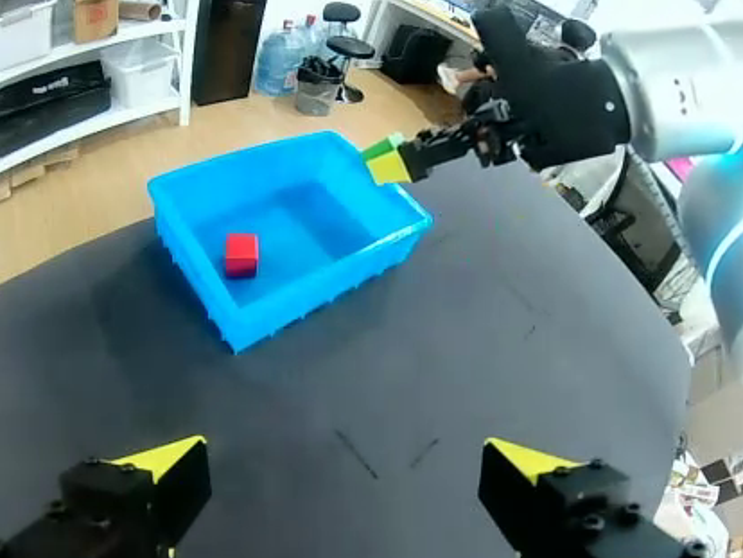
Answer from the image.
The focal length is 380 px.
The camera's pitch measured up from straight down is 43 deg.
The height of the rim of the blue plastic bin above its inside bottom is 69mm.
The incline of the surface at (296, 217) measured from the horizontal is 2 deg.
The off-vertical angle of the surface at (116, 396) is 90 deg.
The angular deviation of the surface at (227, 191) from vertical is 5 deg.
